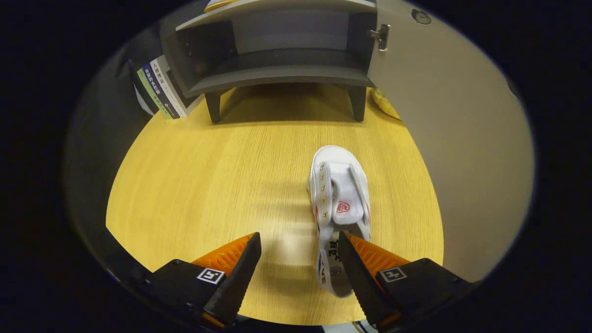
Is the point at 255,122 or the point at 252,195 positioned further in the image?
the point at 255,122

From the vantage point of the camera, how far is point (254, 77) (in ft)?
0.738

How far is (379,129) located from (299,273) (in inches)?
12.93

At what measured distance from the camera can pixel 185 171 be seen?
0.273 metres

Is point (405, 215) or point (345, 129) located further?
point (345, 129)

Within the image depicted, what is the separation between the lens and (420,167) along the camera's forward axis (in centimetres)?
23.8

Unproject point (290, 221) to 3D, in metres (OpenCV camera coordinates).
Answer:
(-0.008, 0.088, 0.211)

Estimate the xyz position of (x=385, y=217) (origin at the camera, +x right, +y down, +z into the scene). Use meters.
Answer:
(0.132, 0.085, 0.200)

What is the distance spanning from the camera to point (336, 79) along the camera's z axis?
21.6 cm

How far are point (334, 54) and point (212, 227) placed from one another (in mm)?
490

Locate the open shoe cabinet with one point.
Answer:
(278, 44)

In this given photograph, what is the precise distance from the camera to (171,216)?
222mm

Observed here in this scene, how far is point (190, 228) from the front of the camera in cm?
21.0

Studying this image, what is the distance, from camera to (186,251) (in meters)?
0.187

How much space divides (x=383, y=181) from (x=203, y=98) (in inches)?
22.27

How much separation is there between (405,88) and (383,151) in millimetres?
166

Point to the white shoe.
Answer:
(339, 196)

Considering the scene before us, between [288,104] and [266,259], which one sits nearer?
[266,259]

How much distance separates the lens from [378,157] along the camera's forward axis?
0.257 m
